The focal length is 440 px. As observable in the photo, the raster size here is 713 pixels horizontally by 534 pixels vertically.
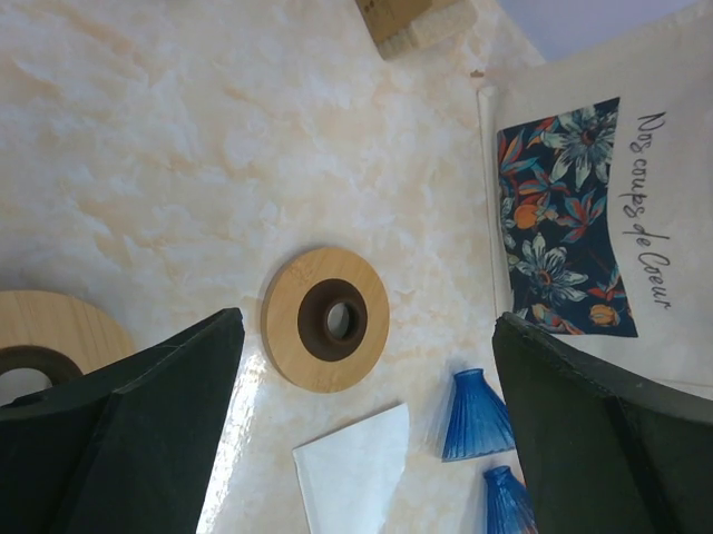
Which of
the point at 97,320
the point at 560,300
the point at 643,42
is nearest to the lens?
the point at 97,320

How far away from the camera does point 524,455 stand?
0.393ft

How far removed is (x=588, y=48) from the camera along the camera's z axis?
41.6 cm

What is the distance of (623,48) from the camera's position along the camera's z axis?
1.258 feet

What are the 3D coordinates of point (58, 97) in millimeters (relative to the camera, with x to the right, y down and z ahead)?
(-185, -104, 263)

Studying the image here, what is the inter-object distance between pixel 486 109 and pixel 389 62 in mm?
144

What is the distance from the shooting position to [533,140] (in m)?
0.46

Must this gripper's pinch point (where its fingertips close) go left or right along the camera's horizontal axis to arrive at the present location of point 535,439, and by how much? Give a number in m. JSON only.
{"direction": "right", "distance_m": 0.044}

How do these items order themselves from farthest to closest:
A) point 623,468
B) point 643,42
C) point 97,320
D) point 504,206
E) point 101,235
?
point 504,206 → point 643,42 → point 101,235 → point 97,320 → point 623,468

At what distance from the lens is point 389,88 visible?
0.42 metres

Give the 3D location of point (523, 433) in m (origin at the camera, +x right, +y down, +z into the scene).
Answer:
(0.045, 0.046, 0.120)

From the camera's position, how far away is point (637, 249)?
14.18 inches

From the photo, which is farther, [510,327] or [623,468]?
[510,327]

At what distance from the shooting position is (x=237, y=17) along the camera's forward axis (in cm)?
33.4

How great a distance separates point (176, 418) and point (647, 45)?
0.45 m

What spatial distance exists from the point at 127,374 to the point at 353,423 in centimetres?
31.8

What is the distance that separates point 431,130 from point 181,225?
0.911 feet

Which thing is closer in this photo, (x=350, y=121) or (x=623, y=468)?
(x=623, y=468)

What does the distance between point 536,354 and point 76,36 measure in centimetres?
32.1

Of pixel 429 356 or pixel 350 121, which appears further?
pixel 429 356

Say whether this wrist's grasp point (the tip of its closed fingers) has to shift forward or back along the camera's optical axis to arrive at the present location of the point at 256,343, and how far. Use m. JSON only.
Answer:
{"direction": "forward", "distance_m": 0.184}

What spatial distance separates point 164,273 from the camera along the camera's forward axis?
295mm

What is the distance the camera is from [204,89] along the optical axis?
316 mm

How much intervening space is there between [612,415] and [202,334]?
0.10 metres

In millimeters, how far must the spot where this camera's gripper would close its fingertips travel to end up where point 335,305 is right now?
211

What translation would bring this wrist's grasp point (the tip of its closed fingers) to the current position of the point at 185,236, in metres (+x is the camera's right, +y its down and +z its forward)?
(-0.125, -0.041, 0.155)

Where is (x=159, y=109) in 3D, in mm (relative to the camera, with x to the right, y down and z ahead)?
(-139, -109, 297)
